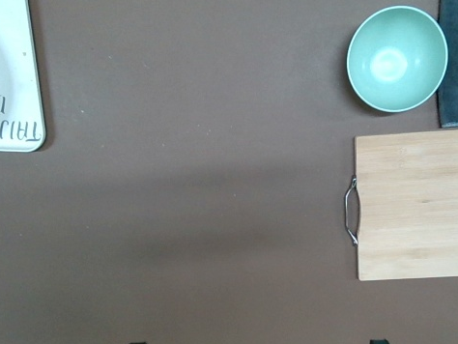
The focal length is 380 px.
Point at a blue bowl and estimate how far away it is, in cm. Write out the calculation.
Location: (397, 53)
Endpoints: (397, 6), (397, 111)
Size in pixels = 111 - 6 = 105 px
Physical size ~ 13.7 cm
Distance from the camera = focal length * physical size / size in pixels = 380 * 13.7 / 105 = 49.6 cm
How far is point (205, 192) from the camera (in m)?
0.602
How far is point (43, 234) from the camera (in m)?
0.629
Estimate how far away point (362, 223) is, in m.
0.596
